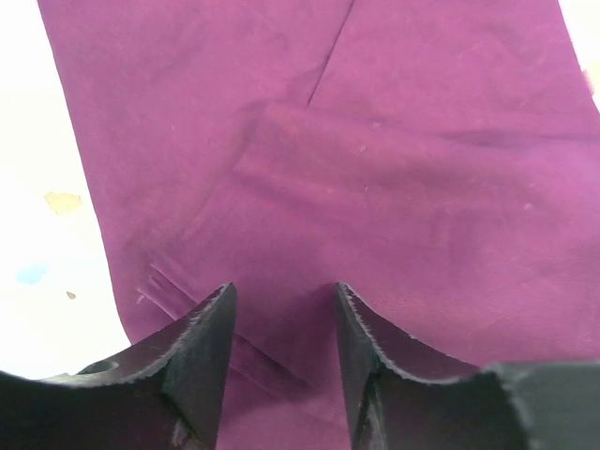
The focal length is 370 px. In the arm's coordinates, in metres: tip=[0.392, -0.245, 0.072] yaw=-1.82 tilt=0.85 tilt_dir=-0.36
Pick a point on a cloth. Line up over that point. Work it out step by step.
Cloth: pixel (400, 150)
Going straight down, the gripper lands at: (282, 281)
Offset right in the picture: about 0.057 m
Offset up in the picture: about 0.062 m
Picture right, in the arm's axes = (cos(yaw), sin(yaw)) = (cos(-1.82), sin(-1.82)) = (-0.247, -0.969)
Picture up, in the arm's axes = (-sin(yaw), cos(yaw)) = (0.969, -0.247)
Move = offset right * picture right + offset up * picture up = 0.057 * (-0.247, -0.969) + 0.062 * (0.969, -0.247) = (0.046, -0.071) m
Target = tip + move = (0.392, -0.245) + (0.046, -0.071) = (0.438, -0.316) m
Length of the move = sqrt(0.046^2 + (-0.071)^2) = 0.085 m
Already lined up (within 0.02 m)? 0.085 >= 0.02, so no
